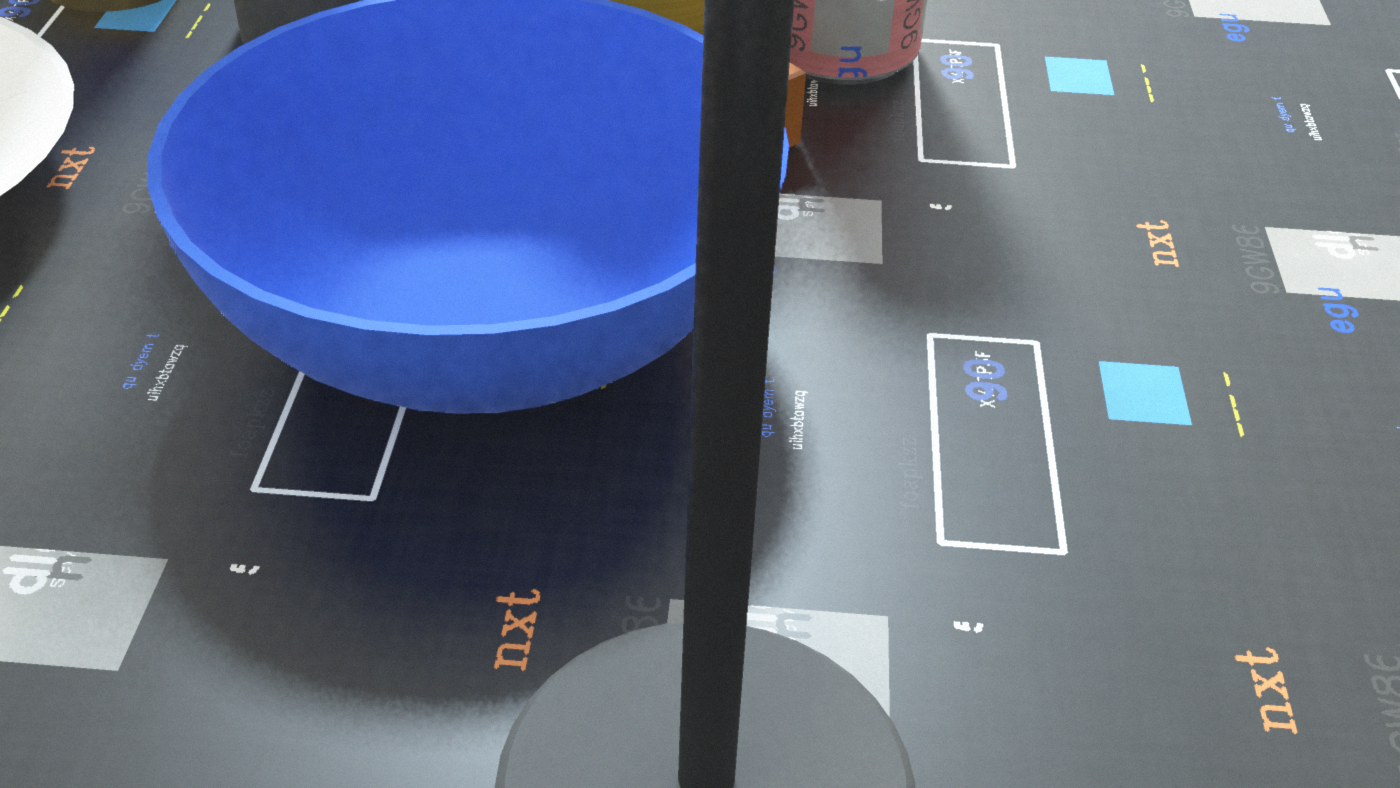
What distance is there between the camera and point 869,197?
0.45 metres

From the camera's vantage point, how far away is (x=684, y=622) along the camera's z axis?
0.848ft

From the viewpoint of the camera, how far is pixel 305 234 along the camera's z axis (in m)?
0.41

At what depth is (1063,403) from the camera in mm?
384

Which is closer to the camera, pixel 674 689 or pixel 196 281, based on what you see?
pixel 674 689

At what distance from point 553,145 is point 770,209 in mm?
242

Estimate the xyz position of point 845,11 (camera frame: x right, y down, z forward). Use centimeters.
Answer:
(4.5, -11.7, 47.5)

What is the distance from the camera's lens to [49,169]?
44.8 cm

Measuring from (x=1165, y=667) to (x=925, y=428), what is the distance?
0.274 ft

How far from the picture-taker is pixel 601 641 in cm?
32.4

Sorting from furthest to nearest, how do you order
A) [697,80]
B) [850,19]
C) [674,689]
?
1. [850,19]
2. [697,80]
3. [674,689]

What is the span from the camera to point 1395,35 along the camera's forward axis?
53.2 cm

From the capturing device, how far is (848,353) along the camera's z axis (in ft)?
1.30

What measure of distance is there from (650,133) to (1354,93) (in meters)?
0.24

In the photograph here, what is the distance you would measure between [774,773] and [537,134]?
0.21 meters

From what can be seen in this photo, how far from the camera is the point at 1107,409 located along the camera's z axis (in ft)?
1.26

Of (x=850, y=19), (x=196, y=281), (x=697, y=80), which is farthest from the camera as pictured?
(x=850, y=19)

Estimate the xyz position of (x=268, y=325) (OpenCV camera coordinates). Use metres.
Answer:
(-0.091, -0.014, 0.326)

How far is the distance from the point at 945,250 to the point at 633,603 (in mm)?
154

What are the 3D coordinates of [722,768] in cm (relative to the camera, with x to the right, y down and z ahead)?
(0.4, 6.8, 28.0)

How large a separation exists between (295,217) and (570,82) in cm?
8.5

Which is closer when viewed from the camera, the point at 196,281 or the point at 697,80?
the point at 196,281

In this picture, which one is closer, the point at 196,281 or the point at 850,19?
the point at 196,281
